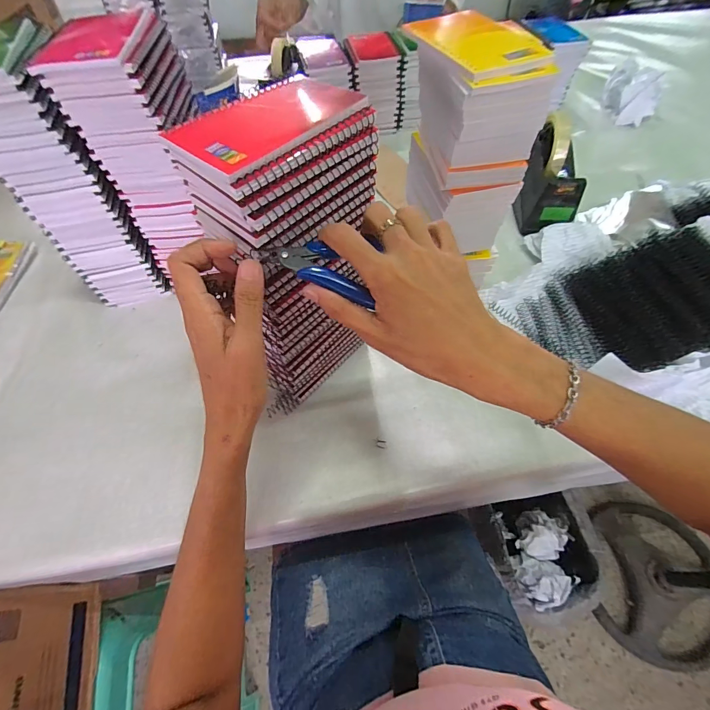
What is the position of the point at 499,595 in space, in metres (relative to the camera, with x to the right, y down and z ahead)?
(0.199, 0.331, 0.491)

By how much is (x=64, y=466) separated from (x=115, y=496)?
7.7cm

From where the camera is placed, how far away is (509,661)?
1.282ft

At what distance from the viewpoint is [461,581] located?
483 mm

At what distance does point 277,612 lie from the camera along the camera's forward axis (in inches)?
19.53

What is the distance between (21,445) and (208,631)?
0.34 m

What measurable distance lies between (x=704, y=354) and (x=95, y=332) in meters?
0.77

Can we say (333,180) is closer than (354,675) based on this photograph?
Yes

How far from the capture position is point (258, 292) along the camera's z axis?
0.25 meters

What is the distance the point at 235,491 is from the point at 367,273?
7.42 inches

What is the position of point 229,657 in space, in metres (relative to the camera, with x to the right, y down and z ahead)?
(-0.099, 0.239, 0.282)

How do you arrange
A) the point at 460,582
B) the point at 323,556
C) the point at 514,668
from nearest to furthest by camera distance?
the point at 514,668 → the point at 460,582 → the point at 323,556

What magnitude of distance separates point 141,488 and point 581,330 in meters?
0.57

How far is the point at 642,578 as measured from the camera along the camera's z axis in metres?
0.92

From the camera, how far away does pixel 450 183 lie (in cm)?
36.2

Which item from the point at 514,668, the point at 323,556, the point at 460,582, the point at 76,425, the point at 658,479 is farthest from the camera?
the point at 323,556

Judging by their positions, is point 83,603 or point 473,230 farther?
point 83,603

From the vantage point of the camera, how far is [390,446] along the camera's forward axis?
41.1cm

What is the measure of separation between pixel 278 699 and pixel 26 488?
0.38 meters

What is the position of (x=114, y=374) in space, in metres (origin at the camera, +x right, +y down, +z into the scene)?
(-0.322, 0.027, 0.477)

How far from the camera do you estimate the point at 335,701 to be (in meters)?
0.37

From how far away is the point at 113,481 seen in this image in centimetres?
40.2

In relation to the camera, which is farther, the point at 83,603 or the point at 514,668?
the point at 83,603
